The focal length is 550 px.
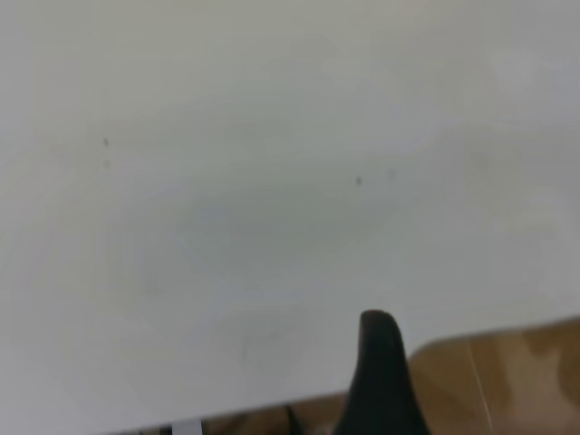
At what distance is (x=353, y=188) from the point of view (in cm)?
46.0

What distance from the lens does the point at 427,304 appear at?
16.85 inches

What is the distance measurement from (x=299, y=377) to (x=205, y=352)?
0.237ft

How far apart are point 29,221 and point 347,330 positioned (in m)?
0.267

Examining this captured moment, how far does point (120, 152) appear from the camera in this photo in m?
0.470

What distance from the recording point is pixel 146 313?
42.4 centimetres

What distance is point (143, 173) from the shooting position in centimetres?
46.4

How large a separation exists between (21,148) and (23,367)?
0.597 feet

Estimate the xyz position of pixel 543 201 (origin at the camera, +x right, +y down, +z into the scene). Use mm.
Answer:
(201, -18, 456)

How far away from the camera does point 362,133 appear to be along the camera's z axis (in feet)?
1.564

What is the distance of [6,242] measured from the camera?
0.442 metres

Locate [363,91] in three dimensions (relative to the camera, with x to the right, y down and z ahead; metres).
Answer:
(0.059, -0.117, 0.489)

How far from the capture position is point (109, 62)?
49.9 centimetres

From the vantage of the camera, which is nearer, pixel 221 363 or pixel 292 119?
pixel 221 363

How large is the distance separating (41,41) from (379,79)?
305 millimetres

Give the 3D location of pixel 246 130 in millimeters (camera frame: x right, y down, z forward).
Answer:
(-42, -80, 477)

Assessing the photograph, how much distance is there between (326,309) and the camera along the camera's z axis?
0.426 metres

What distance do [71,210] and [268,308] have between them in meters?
0.179

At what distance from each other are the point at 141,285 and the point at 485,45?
365mm
